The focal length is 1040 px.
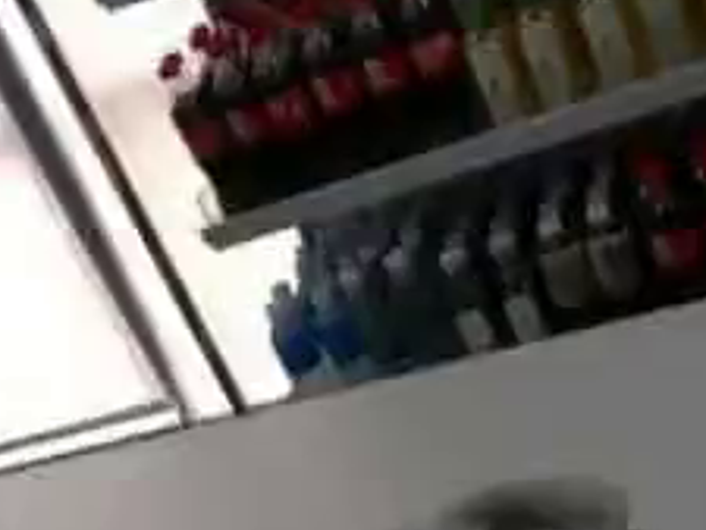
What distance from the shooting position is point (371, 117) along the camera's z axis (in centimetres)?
142.2

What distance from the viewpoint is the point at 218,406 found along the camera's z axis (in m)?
2.506

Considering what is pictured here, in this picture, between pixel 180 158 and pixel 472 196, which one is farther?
pixel 180 158

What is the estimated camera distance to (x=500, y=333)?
57.75 inches

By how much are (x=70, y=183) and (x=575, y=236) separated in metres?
1.334

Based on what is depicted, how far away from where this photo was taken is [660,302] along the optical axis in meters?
1.371

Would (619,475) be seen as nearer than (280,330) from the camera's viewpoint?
Yes

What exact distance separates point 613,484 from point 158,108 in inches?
73.68

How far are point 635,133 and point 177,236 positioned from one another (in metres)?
1.184

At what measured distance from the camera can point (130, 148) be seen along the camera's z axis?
2280mm

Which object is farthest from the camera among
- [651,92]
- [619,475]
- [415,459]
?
[651,92]

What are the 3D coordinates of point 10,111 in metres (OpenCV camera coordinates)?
(-0.723, -0.321, 2.299)

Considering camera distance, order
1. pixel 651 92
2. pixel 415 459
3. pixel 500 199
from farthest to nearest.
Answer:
1. pixel 500 199
2. pixel 651 92
3. pixel 415 459

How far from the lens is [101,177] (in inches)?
92.17

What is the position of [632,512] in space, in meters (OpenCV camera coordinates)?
(0.122, 0.108, 0.440)

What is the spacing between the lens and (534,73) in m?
1.322

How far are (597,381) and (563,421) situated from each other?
3.7 cm

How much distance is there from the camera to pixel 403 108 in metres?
1.407

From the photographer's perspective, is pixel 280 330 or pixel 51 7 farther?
pixel 51 7

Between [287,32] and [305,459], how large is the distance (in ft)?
3.062

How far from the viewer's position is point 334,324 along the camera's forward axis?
1540 mm

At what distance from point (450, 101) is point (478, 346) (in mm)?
341

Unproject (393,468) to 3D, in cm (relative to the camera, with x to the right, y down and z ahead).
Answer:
(2.3, 11.2, 56.2)
